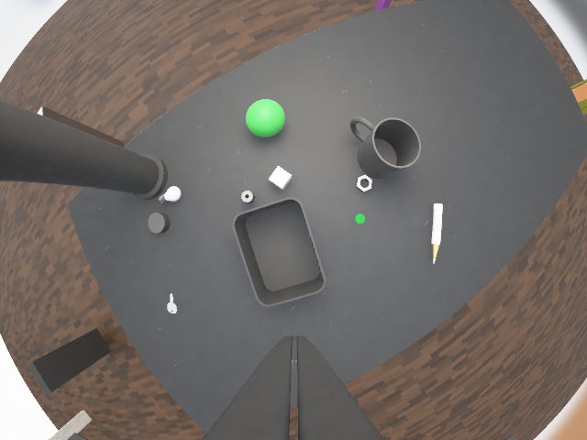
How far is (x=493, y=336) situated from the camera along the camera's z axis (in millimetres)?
1338

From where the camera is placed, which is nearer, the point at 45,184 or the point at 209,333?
the point at 209,333

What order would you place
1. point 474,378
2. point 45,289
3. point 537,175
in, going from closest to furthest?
point 537,175, point 474,378, point 45,289

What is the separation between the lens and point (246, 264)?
355 millimetres

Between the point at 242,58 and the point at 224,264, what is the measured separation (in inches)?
59.33

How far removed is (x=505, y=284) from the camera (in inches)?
52.69

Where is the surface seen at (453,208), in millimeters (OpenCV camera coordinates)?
(317, -23, 424)

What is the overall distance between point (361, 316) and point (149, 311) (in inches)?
16.92

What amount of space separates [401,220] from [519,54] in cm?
71.9

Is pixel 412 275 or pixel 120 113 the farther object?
pixel 120 113

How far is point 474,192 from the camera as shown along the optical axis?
1.388ft

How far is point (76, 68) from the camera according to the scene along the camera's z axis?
1.43 m

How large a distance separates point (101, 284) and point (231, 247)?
0.35 metres

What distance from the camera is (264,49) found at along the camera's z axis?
4.535ft

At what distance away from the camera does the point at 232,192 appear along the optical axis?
1.424 ft

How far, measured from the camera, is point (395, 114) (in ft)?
1.40

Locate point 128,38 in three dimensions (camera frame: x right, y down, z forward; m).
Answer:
(-1.423, -1.574, 1.411)
